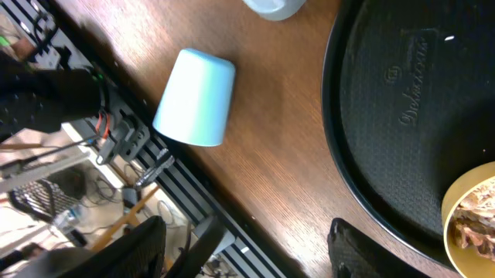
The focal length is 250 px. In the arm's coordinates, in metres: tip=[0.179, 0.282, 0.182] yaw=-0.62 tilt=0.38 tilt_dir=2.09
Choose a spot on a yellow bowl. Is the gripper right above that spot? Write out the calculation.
Yellow bowl: pixel (473, 266)
Where the gripper would land: (307, 125)
Offset right in the image ≈ 0.150 m
Offset up in the image ≈ -0.100 m
Image right, in the arm's axes = (cos(yaw), sin(yaw)) = (cos(-0.62), sin(-0.62)) = (0.814, -0.581)
Image up, in the arm's axes = (-sin(yaw), cos(yaw)) = (0.581, 0.814)
Move = offset right × image right + offset up × image up = 0.150 × (0.814, -0.581) + (-0.100) × (0.581, 0.814) = (0.064, -0.169) m
New position = tip + move = (0.179, 0.282) + (0.064, -0.169) = (0.243, 0.113) m
Length of the move = √(0.064² + (-0.169)²) = 0.181 m
Lined up (within 0.02 m)? 0.181 ≥ 0.02, so no
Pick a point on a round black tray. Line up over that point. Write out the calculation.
Round black tray: pixel (407, 86)
Where the gripper would land: (307, 125)
Offset right in the image ≈ 0.087 m
Offset up in the image ≈ 0.045 m
Image right, in the arm's axes = (cos(yaw), sin(yaw)) = (cos(-0.62), sin(-0.62)) = (0.814, -0.581)
Image up, in the arm's axes = (-sin(yaw), cos(yaw)) = (0.581, 0.814)
Move = offset right × image right + offset up × image up = 0.087 × (0.814, -0.581) + 0.045 × (0.581, 0.814) = (0.097, -0.014) m
New position = tip + move = (0.179, 0.282) + (0.097, -0.014) = (0.276, 0.268) m
Length of the move = √(0.097² + (-0.014)²) = 0.098 m
Already lined up (within 0.02 m)? 0.098 ≥ 0.02, so no
